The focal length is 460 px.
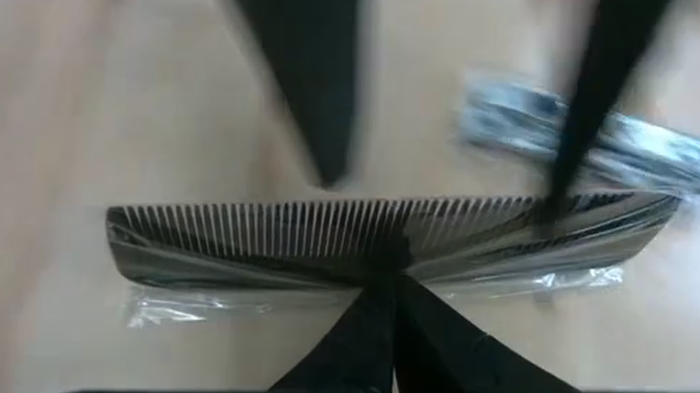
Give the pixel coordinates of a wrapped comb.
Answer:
(380, 233)

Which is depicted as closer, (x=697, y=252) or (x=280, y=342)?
(x=280, y=342)

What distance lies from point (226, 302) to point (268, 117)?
51 mm

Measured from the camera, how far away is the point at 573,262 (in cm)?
12.4

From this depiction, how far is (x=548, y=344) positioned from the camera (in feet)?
0.39

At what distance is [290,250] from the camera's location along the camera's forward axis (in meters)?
0.11

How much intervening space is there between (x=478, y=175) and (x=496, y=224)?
2.2cm

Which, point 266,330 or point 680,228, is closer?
point 266,330

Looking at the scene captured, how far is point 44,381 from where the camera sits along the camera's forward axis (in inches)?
3.76

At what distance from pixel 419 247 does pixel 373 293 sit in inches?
1.08

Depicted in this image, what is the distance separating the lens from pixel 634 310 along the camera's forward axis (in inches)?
4.91

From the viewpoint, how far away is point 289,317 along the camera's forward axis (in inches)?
4.45

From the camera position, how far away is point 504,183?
133 mm

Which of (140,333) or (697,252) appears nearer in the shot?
(140,333)

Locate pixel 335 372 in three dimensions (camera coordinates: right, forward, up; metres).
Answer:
(-0.002, 0.061, -0.024)

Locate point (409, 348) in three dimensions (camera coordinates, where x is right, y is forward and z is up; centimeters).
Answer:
(1.1, 8.2, -2.8)

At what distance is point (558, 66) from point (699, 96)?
53 millimetres

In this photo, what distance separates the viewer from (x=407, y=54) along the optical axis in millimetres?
144
